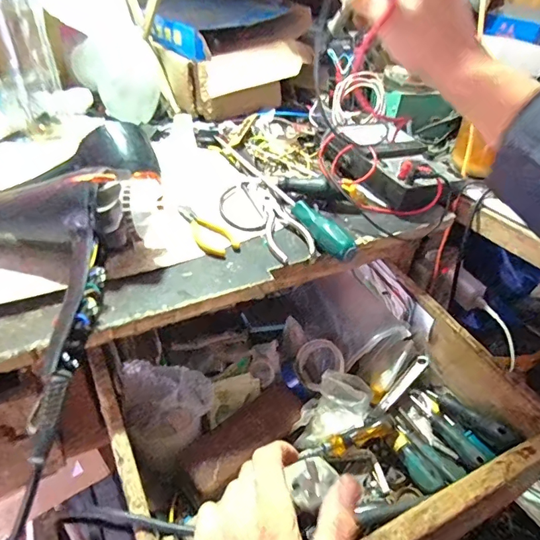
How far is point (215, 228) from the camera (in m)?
0.493
